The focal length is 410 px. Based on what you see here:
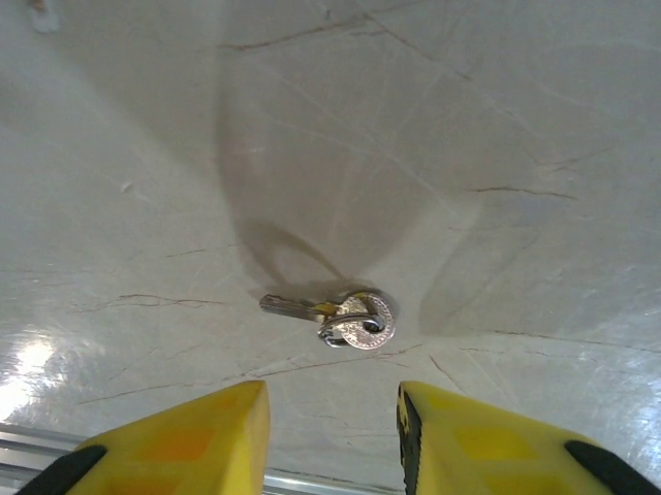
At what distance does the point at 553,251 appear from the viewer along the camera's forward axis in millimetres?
81

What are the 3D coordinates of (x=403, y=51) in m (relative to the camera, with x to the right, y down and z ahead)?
(0.012, -0.032, 0.064)

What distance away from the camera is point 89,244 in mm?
104

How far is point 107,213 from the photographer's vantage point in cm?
9.7

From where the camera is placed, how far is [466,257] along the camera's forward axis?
8.6 centimetres

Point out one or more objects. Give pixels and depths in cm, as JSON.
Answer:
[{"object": "bright glare", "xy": [27, 366], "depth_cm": 14.9}]

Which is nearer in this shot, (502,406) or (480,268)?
(480,268)

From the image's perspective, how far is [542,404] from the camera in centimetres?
11.0

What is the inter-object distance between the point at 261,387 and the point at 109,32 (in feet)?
0.242

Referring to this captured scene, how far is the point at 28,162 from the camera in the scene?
9.1 cm

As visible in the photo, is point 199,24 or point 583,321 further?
point 583,321

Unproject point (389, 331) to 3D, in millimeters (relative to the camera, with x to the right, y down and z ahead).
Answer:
(16, 21, 102)

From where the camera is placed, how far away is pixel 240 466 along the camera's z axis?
0.068m

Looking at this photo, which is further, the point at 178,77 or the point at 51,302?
the point at 51,302

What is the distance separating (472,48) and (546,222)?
0.118 feet

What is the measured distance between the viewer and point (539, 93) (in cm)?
6.4

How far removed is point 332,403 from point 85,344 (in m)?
0.084

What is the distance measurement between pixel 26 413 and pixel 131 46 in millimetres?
177
